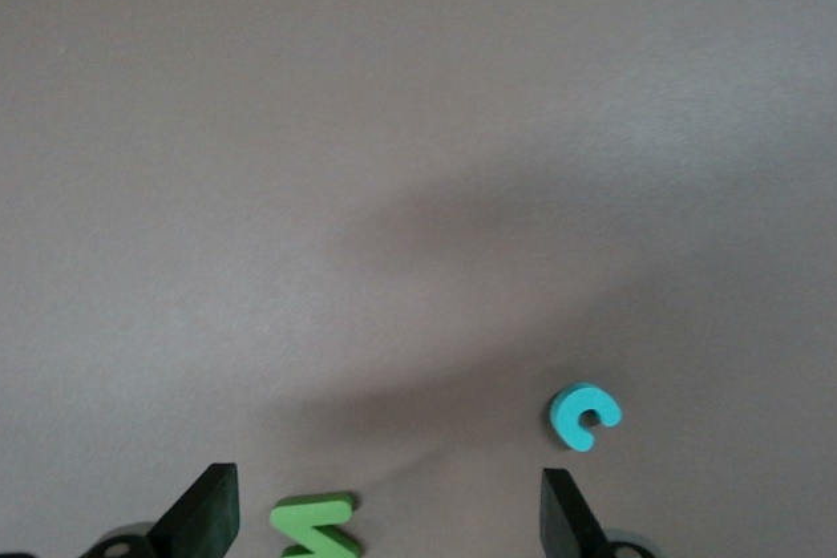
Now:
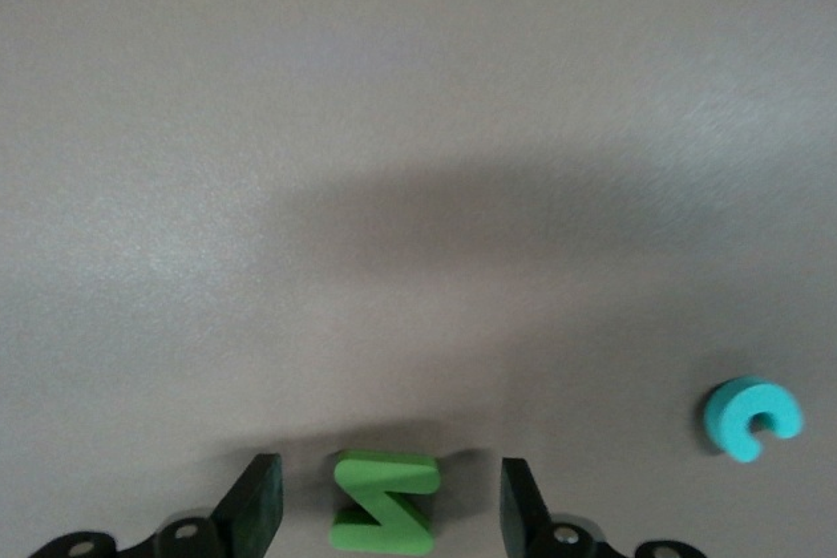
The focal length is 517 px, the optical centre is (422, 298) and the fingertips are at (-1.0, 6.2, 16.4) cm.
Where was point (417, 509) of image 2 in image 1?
[344, 536]
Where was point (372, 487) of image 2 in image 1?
[301, 524]
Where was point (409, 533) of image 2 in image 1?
[338, 556]
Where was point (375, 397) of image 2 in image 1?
[301, 443]
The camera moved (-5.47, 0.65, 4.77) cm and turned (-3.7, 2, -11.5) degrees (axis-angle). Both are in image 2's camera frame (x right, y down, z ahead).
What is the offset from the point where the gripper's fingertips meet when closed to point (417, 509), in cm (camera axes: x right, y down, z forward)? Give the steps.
Match in image 1: (344, 536)
Lens distortion: small
Without the rotation = (344, 536) rotated by (3.7, -2, 11.5) degrees = (286, 477)
Parallax in x = 286 - 417 = -131 px
Pixels from centre = 286 - 422 = -136 px
Depth = (focal length * move right - pixels from centre * move ahead) / parallax = (517 * (-5.47) - (-136) * 4.77) / (-131) = (-2827.99 - (-648.72)) / (-131) = -2179.27 / (-131) = 16.6 cm
Right of the camera = (x - centre x) * depth / focal length = (417 - 422) * 16.6 / 517 = -0.2 cm
Down from the camera = (y - centre y) * depth / focal length = (509 - 298) * 16.6 / 517 = 6.8 cm
Offset = (right, down, depth) - fingertips = (-0.2, 6.8, 16.6) - (-1.0, 6.2, 16.4) = (0.8, 0.6, 0.2) cm
Is that point where the fingertips would close? yes
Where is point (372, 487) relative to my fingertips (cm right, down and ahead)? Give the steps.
Match in image 1: (301, 524)
Lens distortion: small
Without the rotation = (301, 524) rotated by (3.7, -2, 11.5) degrees = (246, 458)
Parallax in x = 246 - 372 = -126 px
Pixels from centre = 246 - 422 = -176 px
Depth = (focal length * move right - pixels from centre * move ahead) / parallax = (517 * (-5.47) - (-176) * 4.77) / (-126) = (-2827.99 - (-839.52)) / (-126) = -1988.47 / (-126) = 15.8 cm
Right of the camera = (x - centre x) * depth / focal length = (372 - 422) * 15.8 / 517 = -1.5 cm
Down from the camera = (y - centre y) * depth / focal length = (487 - 298) * 15.8 / 517 = 5.8 cm
Offset = (right, down, depth) - fingertips = (-1.5, 5.8, 15.8) - (-1.0, 6.2, 16.4) = (-0.5, -0.4, -0.6) cm
Is that point where the fingertips would close? yes
